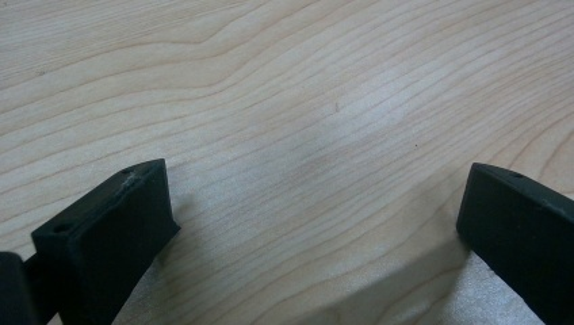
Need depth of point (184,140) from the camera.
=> about 0.108 m
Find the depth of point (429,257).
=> about 0.092 m
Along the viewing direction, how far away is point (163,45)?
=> about 0.127 m
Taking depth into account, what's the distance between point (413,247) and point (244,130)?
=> about 0.070 m
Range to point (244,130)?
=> about 0.110 m
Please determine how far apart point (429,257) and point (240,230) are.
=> about 0.061 m
